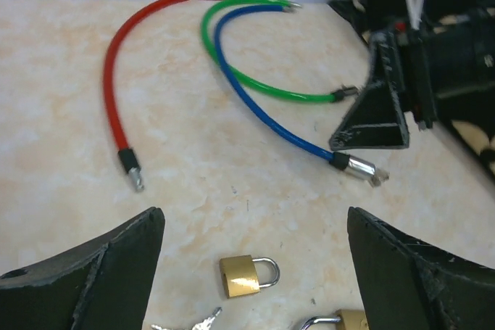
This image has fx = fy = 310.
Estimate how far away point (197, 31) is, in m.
0.523
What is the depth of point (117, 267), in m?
0.099
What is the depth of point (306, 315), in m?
0.304
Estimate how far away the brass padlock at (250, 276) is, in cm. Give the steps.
True span ≈ 3.5 cm
Endpoints: (247, 255), (254, 293)
Apparent span = √((254 - 247)² + (293 - 255)²) = 39 px
Distance from the camera = focal length · true span / apparent span = 310 · 3.5 / 39 = 27.8 cm
